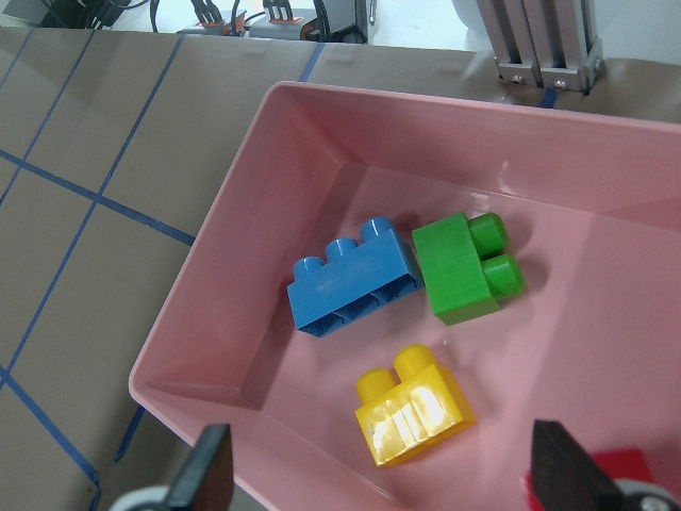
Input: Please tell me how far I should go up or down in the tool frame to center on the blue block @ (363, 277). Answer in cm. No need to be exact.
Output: You'd move 2cm up.
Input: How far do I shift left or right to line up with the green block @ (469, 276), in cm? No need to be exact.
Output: About 7cm to the right.
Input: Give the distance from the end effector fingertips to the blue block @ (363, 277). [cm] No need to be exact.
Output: About 19cm from the blue block @ (363, 277).
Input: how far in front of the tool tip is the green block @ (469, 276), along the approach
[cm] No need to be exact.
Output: It's 16cm.
